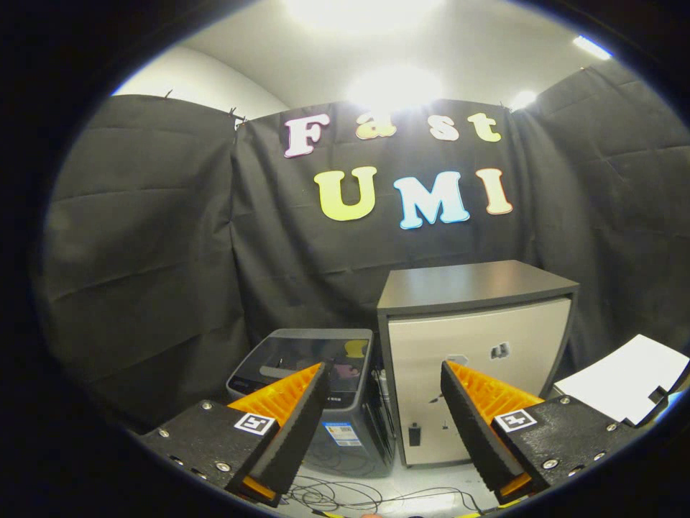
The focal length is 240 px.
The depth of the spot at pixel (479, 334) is 12.7 in.
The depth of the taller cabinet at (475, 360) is 13.2 in.
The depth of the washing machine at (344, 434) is 14.8 in.
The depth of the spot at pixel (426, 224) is 43.0 in.
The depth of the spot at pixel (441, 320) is 13.1 in.
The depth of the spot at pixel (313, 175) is 45.9 in.
